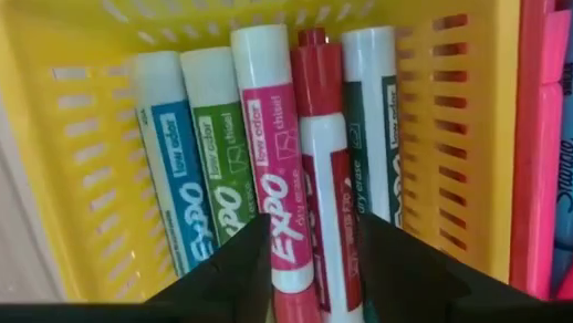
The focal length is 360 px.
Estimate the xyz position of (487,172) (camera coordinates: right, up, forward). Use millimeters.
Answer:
(52, -3, 93)

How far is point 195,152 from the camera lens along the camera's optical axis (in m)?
0.120

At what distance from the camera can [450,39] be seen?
0.096m

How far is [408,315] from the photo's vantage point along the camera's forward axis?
0.239 ft

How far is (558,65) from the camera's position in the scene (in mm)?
121

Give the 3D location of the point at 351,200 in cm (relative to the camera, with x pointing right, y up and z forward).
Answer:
(2.2, -1.4, 12.5)

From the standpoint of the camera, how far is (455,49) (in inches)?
3.75

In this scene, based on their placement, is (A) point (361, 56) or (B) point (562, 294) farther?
(B) point (562, 294)

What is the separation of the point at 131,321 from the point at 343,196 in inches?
3.69

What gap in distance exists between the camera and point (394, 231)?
8.9 cm

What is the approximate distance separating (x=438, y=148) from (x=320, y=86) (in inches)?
1.63

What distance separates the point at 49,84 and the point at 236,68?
4.9 cm

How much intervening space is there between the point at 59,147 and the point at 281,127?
0.198ft

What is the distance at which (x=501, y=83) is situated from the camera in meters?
0.084

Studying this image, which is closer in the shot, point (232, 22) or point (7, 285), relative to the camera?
point (232, 22)

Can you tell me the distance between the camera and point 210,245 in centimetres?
12.7

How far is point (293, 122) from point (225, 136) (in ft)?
0.073

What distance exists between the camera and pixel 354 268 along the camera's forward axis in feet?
0.424

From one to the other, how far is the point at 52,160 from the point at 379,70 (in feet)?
0.313

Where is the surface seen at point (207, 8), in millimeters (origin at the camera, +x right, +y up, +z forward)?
(-21, 41, 97)
